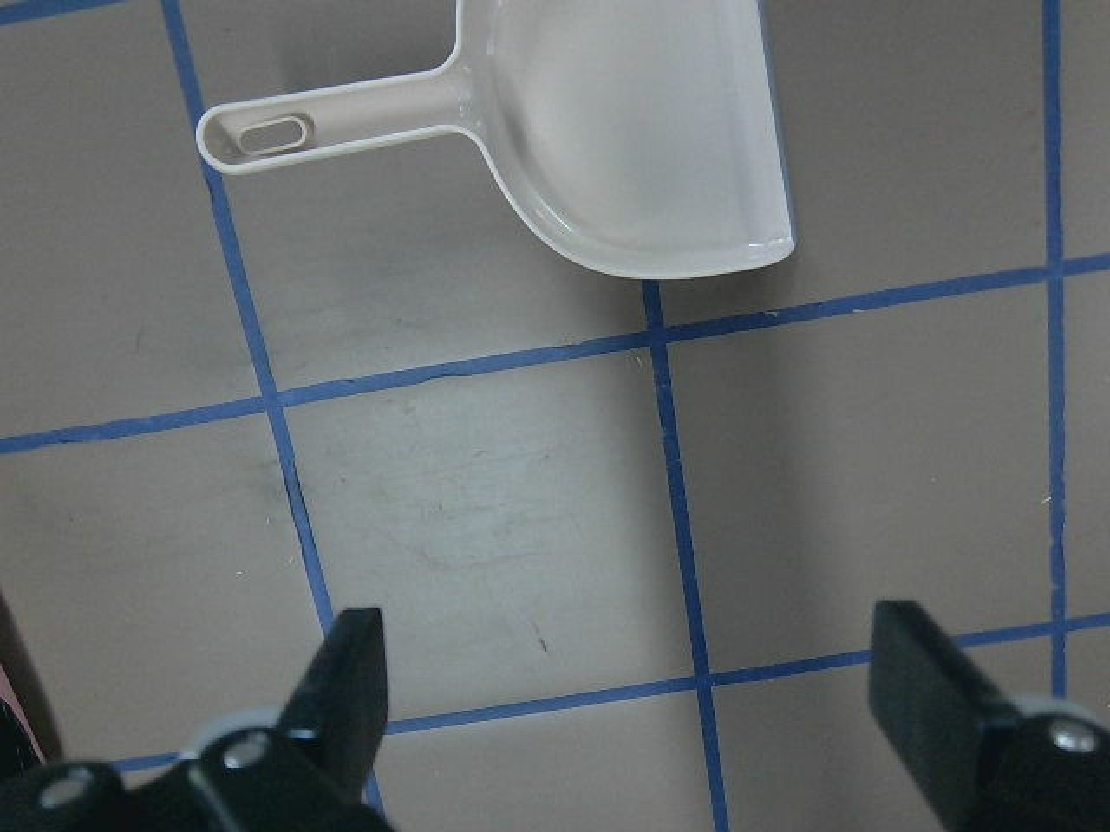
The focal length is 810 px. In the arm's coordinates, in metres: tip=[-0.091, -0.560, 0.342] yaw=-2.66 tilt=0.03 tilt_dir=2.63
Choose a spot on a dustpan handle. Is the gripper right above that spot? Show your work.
Dustpan handle: pixel (280, 130)
Going straight down, the gripper lands at: (589, 346)
Offset right in the image: about -0.145 m
Offset up in the image: about 0.118 m
Image right, in the arm's axes = (cos(yaw), sin(yaw)) = (cos(-2.66), sin(-2.66)) = (-0.886, -0.463)
Image up, in the arm's axes = (-sin(yaw), cos(yaw)) = (0.463, -0.886)
Move = offset right * image right + offset up * image up = -0.145 * (-0.886, -0.463) + 0.118 * (0.463, -0.886) = (0.183, -0.037) m
Goal = tip + move = (-0.091, -0.560) + (0.183, -0.037) = (0.092, -0.597) m
Length of the move = sqrt(0.183^2 + (-0.037)^2) = 0.187 m
Lined up (within 0.02 m)? 0.187 >= 0.02, so no
